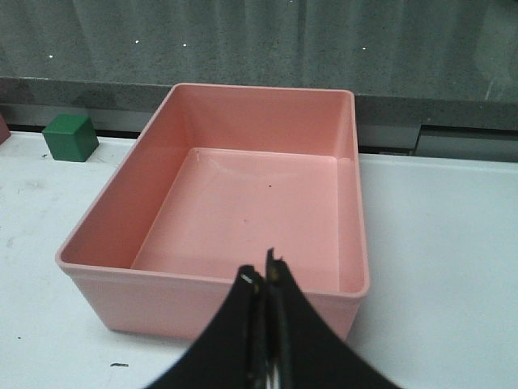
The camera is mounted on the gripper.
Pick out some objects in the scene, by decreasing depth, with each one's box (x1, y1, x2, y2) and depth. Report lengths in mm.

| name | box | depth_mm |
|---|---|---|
| green cube | [43, 114, 99, 162] | 558 |
| pink plastic bin | [57, 84, 369, 338] | 545 |

